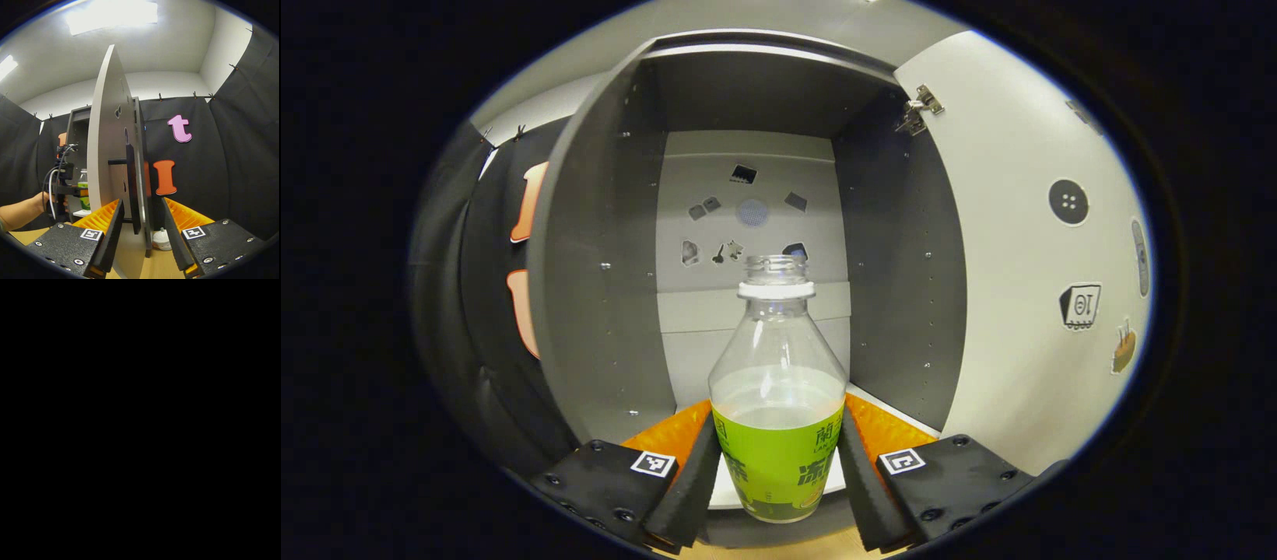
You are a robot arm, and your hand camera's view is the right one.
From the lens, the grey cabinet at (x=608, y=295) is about 8.2 inches away.
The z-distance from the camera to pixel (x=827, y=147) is 17.9 inches.
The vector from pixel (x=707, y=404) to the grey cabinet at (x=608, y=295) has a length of 6.6 inches.
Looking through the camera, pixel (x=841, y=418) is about 4.1 inches away.
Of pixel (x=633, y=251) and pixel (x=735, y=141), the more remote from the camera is pixel (x=735, y=141).
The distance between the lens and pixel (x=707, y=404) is 5.0 inches.
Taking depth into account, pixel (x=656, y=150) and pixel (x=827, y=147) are 13.6 inches apart.
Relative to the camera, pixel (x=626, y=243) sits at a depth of 10.4 inches.
